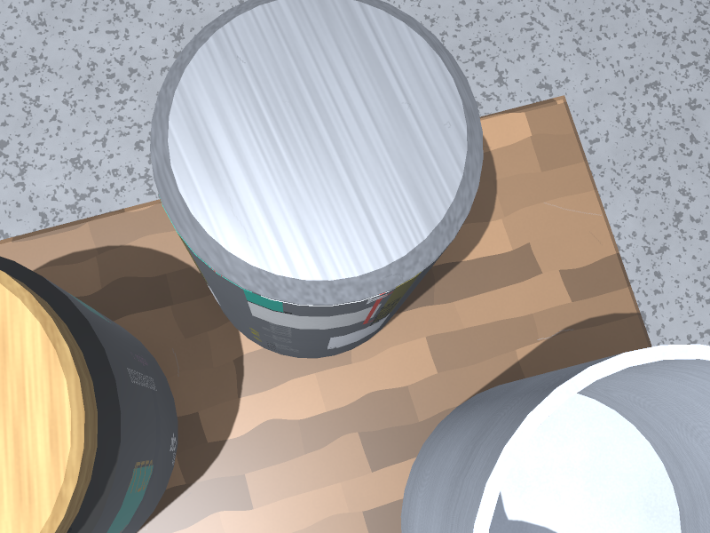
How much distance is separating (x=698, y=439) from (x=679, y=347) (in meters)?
0.080

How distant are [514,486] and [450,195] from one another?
0.454ft

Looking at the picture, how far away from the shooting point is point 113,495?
0.183 meters

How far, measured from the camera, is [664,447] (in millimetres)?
271

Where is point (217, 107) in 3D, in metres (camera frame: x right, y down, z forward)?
(-0.026, -0.031, 0.168)

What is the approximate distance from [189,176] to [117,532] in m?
0.100

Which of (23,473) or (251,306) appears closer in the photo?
(23,473)

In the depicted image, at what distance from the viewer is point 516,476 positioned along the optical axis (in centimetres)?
27.5

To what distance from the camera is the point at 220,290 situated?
195 mm

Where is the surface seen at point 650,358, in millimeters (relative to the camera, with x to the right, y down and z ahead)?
(60, 19, 176)

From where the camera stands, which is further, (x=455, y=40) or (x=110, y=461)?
(x=455, y=40)

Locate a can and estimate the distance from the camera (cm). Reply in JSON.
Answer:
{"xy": [315, 165], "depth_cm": 16.7}

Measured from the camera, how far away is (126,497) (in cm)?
20.0

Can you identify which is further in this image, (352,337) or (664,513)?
(664,513)

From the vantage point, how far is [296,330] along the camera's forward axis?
0.681ft

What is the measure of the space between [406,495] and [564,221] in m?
0.106

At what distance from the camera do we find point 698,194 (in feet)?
4.172

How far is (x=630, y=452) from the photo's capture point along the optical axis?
279 mm
